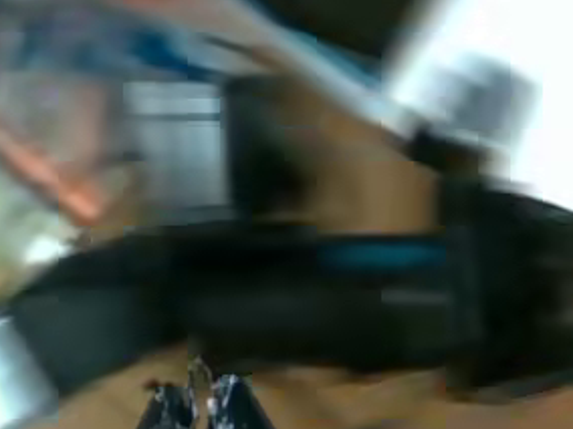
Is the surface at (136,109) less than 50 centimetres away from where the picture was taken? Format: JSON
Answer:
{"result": true}
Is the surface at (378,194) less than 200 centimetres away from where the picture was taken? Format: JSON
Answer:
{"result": true}
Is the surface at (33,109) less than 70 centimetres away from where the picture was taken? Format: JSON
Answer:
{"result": false}
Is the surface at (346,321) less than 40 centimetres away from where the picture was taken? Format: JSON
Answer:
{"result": true}
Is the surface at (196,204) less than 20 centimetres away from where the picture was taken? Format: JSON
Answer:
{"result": false}
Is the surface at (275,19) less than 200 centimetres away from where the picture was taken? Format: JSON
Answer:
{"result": true}
